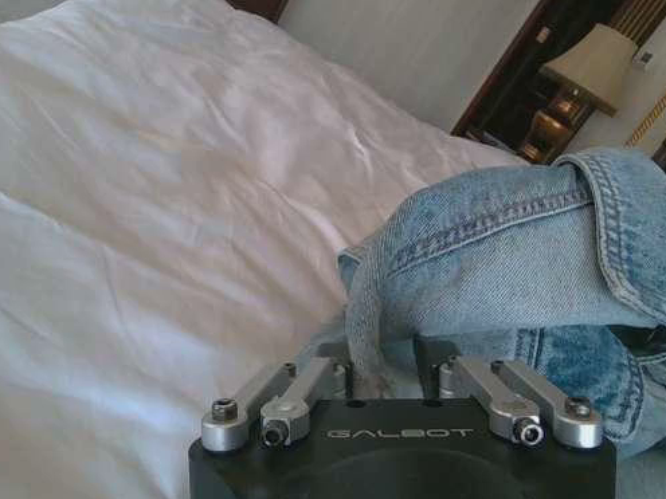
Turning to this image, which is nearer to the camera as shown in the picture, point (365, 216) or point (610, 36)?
point (365, 216)

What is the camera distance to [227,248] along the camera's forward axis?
0.396 m

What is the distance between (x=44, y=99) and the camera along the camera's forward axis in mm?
400

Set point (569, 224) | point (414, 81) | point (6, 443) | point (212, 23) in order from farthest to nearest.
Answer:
1. point (414, 81)
2. point (212, 23)
3. point (569, 224)
4. point (6, 443)

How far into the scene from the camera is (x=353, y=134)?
889mm

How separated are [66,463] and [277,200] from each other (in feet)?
1.147

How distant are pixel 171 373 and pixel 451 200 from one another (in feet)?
0.532

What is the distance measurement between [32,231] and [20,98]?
0.153m

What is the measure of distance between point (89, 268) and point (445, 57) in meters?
3.772

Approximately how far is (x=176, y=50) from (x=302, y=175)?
0.313 m

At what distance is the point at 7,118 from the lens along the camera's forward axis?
0.353 metres

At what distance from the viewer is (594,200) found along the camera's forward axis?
0.811ft

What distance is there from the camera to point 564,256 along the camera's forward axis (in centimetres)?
23.5

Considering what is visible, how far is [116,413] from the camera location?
23.6 centimetres

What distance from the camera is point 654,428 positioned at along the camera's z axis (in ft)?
0.841

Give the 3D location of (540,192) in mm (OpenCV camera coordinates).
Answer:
(99, -27, 247)

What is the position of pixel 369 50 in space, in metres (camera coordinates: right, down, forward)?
(0.254, -1.368, 3.572)

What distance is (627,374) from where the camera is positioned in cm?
24.2

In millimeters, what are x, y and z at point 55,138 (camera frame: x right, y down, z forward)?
(-190, -76, 366)

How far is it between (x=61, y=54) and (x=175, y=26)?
1.379ft

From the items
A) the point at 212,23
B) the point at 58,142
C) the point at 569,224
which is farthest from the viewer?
the point at 212,23

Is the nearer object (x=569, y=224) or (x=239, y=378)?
(x=569, y=224)

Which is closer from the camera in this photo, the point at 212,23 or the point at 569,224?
the point at 569,224
